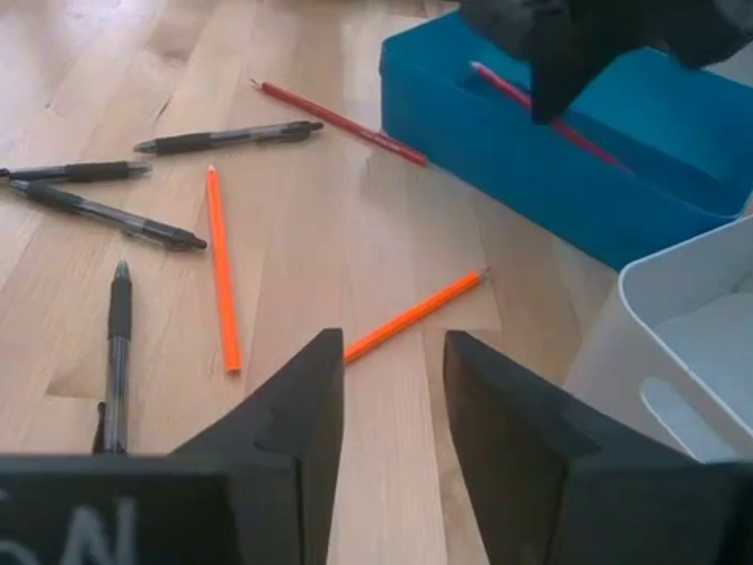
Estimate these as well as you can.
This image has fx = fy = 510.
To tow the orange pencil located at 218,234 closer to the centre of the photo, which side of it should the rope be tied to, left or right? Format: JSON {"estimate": "right"}
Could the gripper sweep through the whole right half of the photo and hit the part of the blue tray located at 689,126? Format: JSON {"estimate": "yes"}
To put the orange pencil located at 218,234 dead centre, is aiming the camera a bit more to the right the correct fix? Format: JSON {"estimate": "no"}
